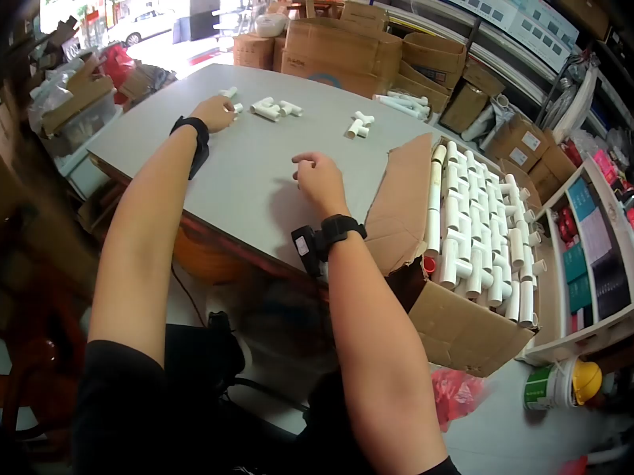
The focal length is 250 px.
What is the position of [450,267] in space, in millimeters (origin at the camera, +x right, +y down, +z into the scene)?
(178, 41, 291)

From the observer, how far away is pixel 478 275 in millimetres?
286

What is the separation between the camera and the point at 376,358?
0.199 m

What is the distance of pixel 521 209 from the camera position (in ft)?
1.212

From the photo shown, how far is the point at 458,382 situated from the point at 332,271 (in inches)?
36.08

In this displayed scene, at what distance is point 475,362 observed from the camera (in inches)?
11.48

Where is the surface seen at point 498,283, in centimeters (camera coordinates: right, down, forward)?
(27.2, 6.9, 28.6)

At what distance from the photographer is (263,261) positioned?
0.378m

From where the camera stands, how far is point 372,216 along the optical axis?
41.6 centimetres

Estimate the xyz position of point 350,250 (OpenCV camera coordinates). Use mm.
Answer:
(39, 14, 278)

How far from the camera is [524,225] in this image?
0.346 meters

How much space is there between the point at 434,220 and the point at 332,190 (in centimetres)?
15.9

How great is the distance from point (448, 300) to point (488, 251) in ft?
0.411

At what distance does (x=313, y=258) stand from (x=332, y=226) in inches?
2.09

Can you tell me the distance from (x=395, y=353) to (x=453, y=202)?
11.11 inches

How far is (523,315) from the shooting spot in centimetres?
25.1

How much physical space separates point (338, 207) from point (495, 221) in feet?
0.992

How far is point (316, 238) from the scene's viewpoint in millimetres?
324
